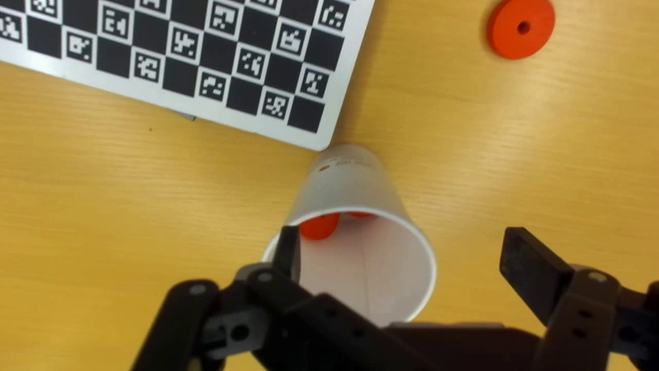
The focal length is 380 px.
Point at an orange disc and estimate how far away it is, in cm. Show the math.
Pixel: (522, 19)
Opposite edges: (487, 29), (553, 29)
Apparent size = 553 - 487 = 66 px
Actual size ≈ 3.7 cm
Depth = focal length * actual size / apparent size = 380 * 3.7 / 66 = 21.3 cm
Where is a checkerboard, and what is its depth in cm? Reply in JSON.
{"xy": [241, 62], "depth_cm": 22.8}
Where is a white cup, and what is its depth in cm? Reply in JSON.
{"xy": [369, 266], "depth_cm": 24.7}
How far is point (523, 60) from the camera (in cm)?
24.2
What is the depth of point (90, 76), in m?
0.231
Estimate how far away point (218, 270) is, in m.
0.331
